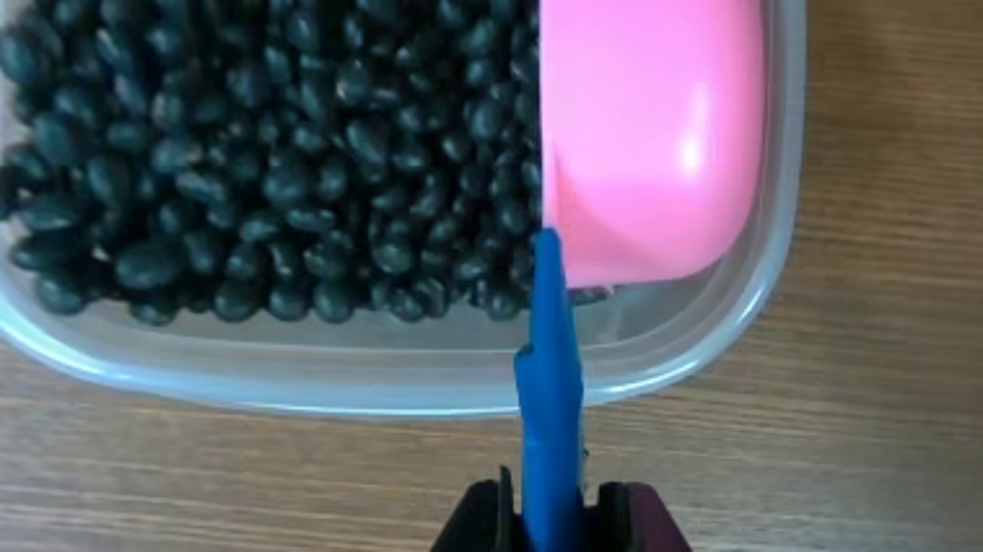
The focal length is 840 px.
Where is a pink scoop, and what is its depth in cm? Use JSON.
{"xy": [654, 34], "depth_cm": 12.9}
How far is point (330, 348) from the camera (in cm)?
16.5
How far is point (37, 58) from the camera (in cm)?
14.8
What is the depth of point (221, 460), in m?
0.224
